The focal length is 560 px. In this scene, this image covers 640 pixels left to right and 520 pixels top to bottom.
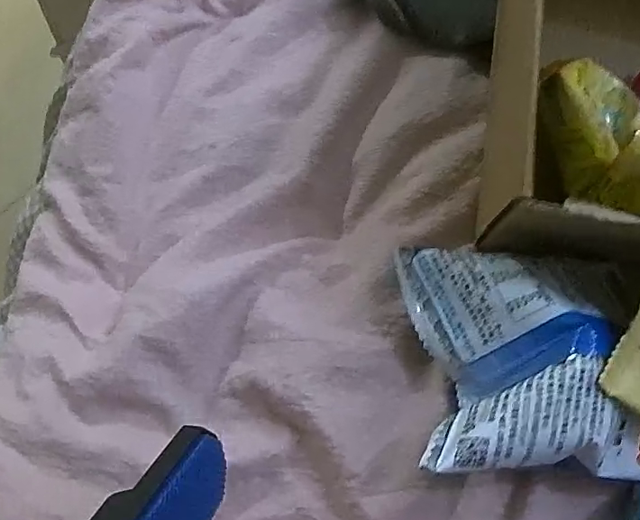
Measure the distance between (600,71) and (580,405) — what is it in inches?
5.65

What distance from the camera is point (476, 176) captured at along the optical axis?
0.256 m

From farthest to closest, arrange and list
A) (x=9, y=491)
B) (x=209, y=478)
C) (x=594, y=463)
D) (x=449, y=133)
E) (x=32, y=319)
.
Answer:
(x=449, y=133)
(x=32, y=319)
(x=9, y=491)
(x=594, y=463)
(x=209, y=478)

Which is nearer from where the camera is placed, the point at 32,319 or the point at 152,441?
the point at 152,441

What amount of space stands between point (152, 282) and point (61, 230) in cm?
8.2

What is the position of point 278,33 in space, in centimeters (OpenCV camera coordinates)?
(-2.9, -13.1, 30.9)

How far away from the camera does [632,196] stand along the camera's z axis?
0.611ft

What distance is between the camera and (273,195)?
256 millimetres

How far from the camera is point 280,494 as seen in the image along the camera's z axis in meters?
0.197

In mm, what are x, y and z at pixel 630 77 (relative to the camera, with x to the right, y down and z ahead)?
(158, -99, 248)

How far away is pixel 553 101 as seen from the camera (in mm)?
186

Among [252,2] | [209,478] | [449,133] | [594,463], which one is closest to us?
[209,478]

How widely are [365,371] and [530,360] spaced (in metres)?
0.063

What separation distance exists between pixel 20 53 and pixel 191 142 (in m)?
1.118

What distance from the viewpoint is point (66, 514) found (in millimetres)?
183

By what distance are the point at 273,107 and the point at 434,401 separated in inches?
6.63

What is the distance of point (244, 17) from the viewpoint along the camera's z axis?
321mm

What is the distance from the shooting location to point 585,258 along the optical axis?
0.681 ft

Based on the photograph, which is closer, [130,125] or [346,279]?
[346,279]

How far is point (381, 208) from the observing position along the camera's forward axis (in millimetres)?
255

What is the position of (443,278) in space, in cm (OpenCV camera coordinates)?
(4.4, 0.6, 19.4)

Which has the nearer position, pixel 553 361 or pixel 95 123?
pixel 553 361

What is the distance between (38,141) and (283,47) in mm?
844
